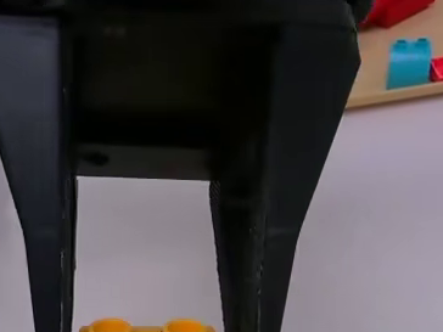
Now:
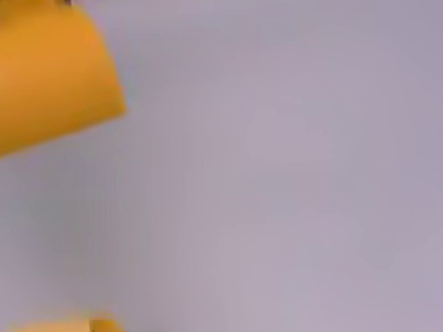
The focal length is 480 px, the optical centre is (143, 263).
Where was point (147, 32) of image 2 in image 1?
[350, 171]
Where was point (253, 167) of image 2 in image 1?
out of view
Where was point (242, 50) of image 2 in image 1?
out of view
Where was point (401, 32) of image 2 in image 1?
out of view
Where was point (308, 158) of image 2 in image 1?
out of view
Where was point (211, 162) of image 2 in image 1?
out of view
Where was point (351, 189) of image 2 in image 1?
out of view
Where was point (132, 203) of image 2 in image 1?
out of view
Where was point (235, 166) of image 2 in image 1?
out of view
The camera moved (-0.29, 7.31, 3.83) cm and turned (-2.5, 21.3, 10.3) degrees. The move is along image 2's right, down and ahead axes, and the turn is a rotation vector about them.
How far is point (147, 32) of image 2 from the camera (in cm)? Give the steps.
In image 1: (350, 171)
Lens distortion: small
Without the rotation = (350, 171) rotated by (2.5, -21.3, -10.3) degrees = (142, 139)
Parallax in y = 139 - 32 = 107 px
Pixels from centre = 139 - 263 = -124 px
Depth = (focal length * move down - pixels from centre * move ahead) / parallax = (480 * 7.31 - (-124) * 3.83) / 107 = (3508.8 - (-474.92)) / 107 = 3983.72 / 107 = 37.2 cm
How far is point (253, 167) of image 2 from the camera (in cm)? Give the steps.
In image 1: out of view, so can't triangulate
Depth by eye: about 27.5 cm
